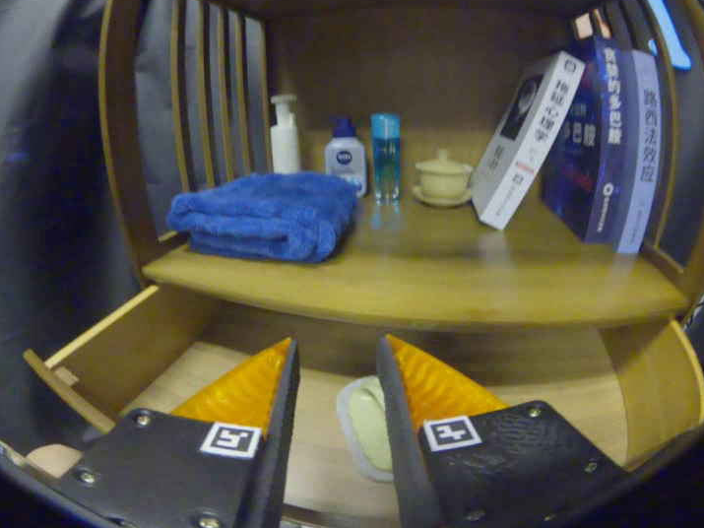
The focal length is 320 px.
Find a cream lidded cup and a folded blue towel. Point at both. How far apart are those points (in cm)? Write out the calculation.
Cream lidded cup: at (442, 176), depth: about 38.9 cm
Folded blue towel: at (265, 216), depth: about 27.6 cm
Difference across the image: about 20.4 cm
Depth difference = 38.9 - 27.6 = 11.3 cm
Distance = sqrt(difference across the image^2 + depth difference^2) = sqrt(20.4^2 + 11.3^2) = 23.3 cm
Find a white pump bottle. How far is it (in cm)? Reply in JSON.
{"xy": [287, 138], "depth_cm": 45.8}
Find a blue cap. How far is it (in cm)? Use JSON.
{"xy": [344, 129], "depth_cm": 44.2}
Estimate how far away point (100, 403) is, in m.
0.193
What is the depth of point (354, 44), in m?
0.444
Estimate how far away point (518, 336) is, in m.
0.298
